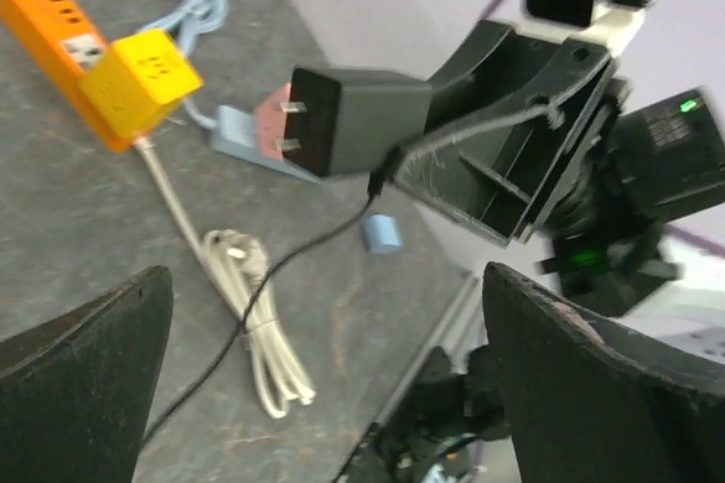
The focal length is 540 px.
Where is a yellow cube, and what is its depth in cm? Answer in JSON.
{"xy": [139, 82], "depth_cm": 41.0}
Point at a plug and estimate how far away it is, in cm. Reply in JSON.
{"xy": [357, 108], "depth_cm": 17.8}
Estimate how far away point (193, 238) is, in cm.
49.0
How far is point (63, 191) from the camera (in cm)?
42.3
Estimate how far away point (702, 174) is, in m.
0.281
